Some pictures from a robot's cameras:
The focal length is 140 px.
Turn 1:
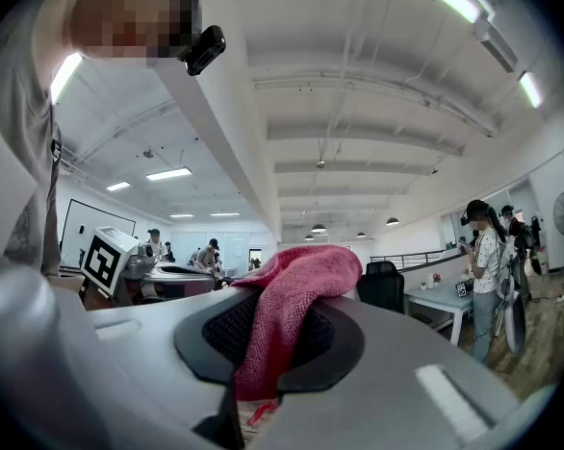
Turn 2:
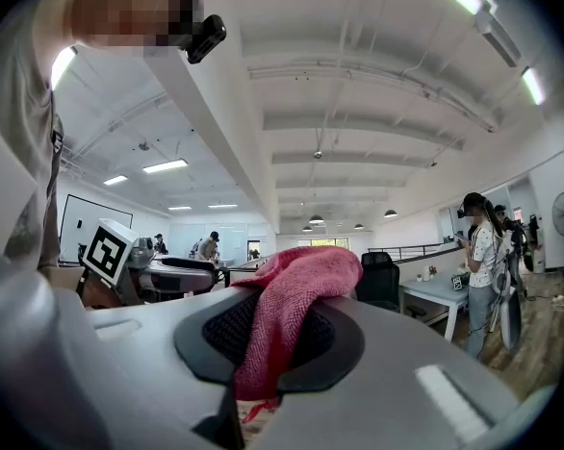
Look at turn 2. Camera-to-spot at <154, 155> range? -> 2.77 meters
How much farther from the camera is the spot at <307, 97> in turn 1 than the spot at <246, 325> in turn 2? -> 1.80 meters
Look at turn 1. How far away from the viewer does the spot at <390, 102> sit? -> 1.70 meters
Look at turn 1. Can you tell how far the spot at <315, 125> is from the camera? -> 2.50 meters
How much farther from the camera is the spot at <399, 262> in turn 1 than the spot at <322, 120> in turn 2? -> 2.63 meters
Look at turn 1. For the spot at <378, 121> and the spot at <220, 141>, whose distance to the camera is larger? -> the spot at <378, 121>
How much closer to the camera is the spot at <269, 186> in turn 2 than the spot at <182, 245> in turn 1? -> 1.52 meters
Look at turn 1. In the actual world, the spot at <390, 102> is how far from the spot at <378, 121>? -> 0.51 meters
